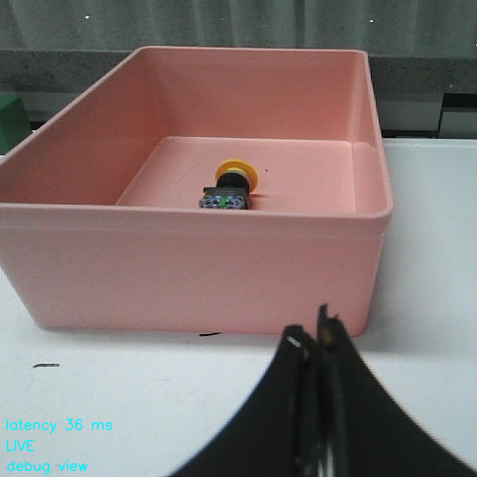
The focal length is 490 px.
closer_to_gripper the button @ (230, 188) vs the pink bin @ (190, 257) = the pink bin
